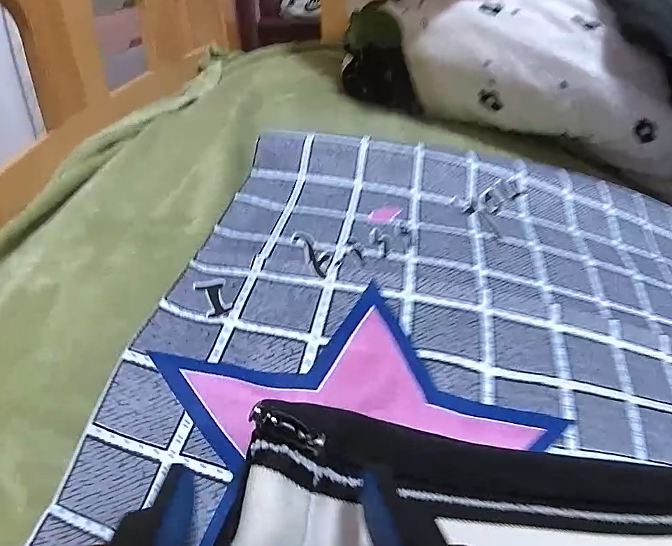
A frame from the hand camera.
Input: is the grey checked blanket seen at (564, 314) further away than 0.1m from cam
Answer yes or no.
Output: yes
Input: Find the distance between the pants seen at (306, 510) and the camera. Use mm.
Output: 120mm or so.
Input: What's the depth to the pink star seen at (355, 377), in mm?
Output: About 189mm from the camera.
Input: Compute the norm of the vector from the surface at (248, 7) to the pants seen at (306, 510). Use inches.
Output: Somewhere around 72.3in.
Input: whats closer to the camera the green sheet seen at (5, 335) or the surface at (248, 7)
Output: The green sheet seen at (5, 335), it seems.
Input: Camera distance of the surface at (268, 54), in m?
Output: Estimated at 0.705m.
